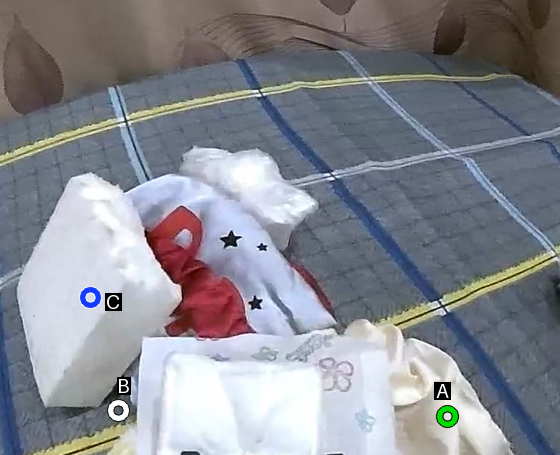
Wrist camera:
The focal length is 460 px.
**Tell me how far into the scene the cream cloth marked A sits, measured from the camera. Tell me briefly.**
12.8 cm, roughly.

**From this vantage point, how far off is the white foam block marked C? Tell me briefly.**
Roughly 14.7 cm.

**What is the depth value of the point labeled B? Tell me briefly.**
16.8 cm from the camera.

